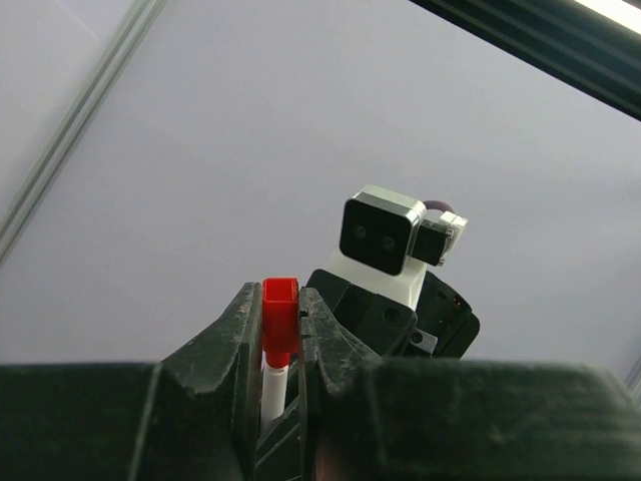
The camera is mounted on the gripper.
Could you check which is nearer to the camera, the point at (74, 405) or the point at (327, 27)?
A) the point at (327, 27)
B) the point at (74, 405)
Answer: B
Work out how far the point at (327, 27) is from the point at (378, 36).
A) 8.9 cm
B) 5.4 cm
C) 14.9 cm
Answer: A
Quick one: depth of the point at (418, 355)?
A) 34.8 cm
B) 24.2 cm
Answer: B
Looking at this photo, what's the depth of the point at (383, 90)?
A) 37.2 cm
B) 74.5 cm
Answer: B
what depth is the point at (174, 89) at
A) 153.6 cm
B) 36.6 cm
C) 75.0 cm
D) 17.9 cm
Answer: C
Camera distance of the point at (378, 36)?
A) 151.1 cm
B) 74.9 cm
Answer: B
